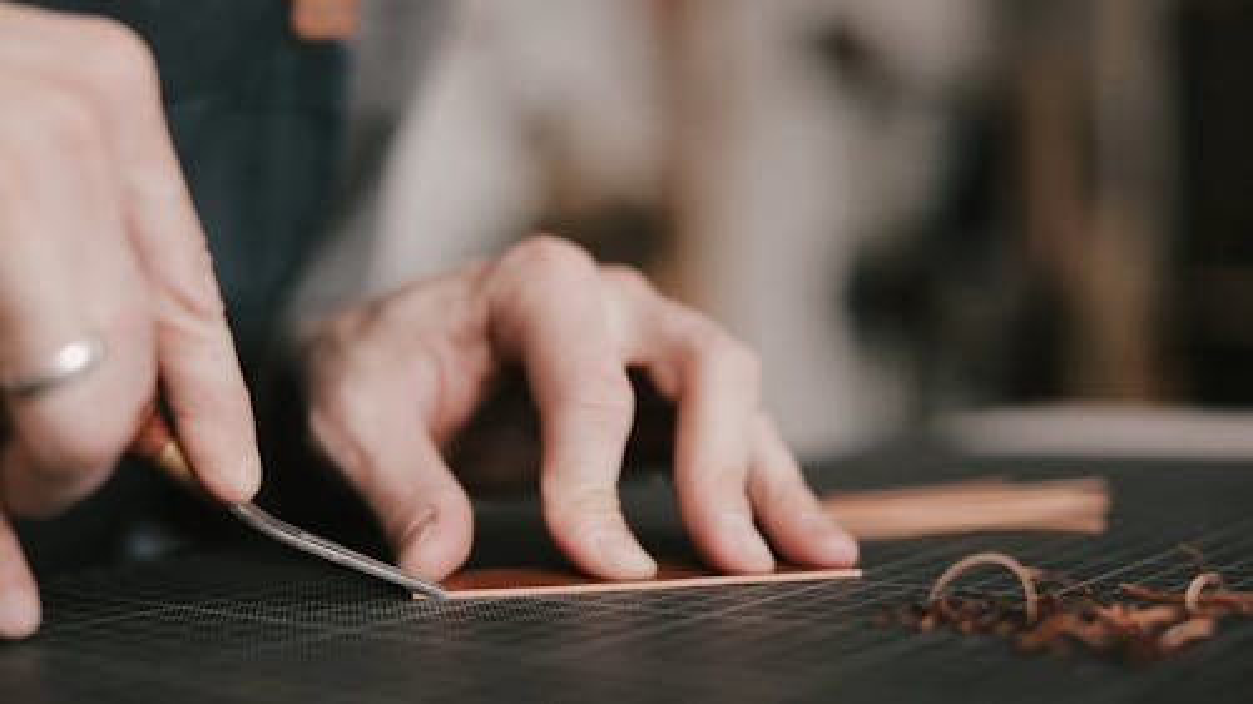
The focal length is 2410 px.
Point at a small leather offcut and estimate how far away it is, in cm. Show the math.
Position in the image: (597, 584)
Opposite edges: (417, 595), (858, 574)
Apparent span = √((858 − 417)² + (595 − 574)²) = 441 px
True span ≈ 7.8 cm
Depth = focal length × true span / apparent span = 2410 × 7.8 / 441 = 42.6 cm
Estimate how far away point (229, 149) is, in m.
0.541
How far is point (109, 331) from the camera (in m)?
0.362
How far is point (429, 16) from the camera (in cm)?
60.8
